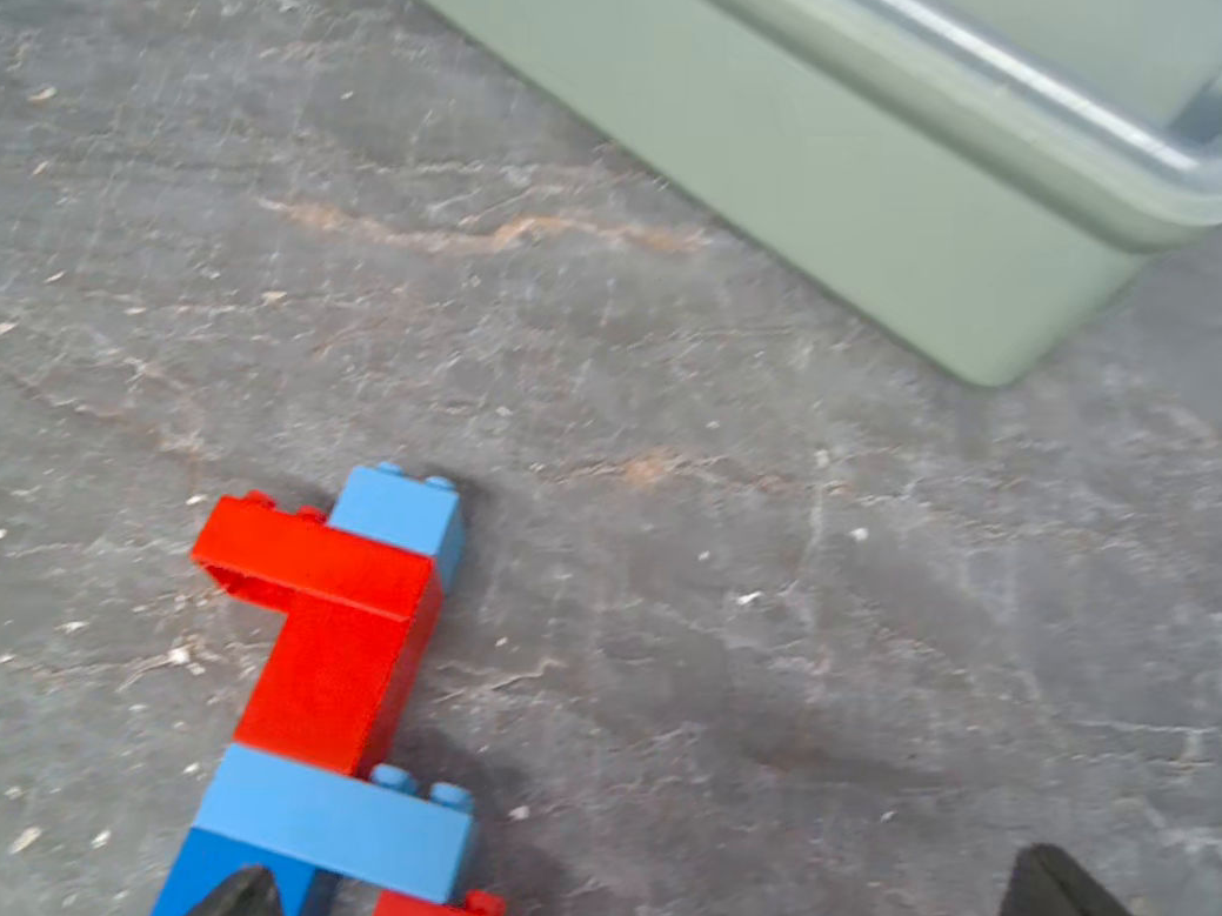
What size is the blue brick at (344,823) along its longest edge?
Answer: The longest side of the blue brick at (344,823) is approximately 0.065 metres.
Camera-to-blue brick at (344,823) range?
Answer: In this image, the depth of the blue brick at (344,823) is roughly 0.193 metres.
